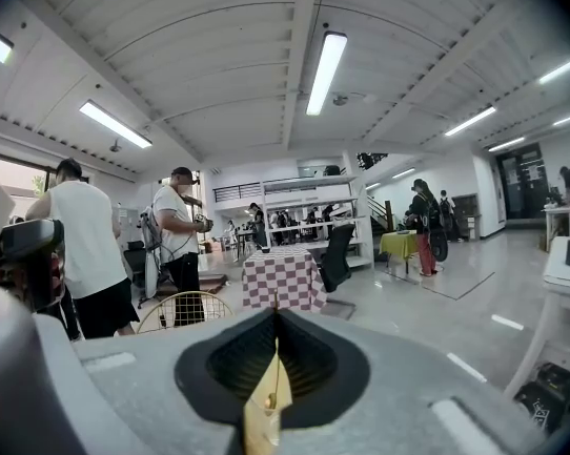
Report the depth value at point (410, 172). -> 14.2 feet
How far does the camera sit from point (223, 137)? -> 9.5 feet
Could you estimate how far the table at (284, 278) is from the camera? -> 4.6 feet
